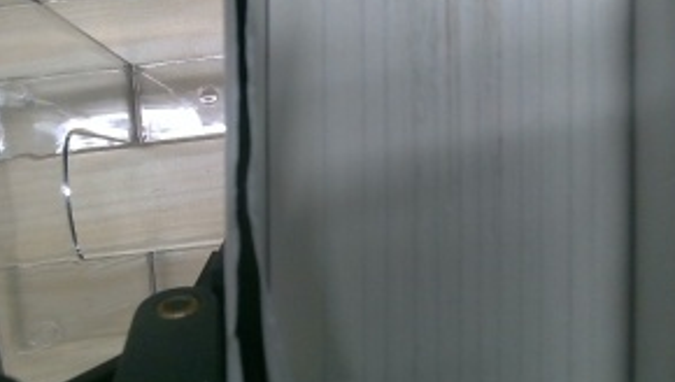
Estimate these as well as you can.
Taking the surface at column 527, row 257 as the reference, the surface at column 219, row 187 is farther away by 19.8 centimetres.
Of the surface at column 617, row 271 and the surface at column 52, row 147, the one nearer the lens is the surface at column 617, row 271.
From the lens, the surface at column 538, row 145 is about 6.2 centimetres away.
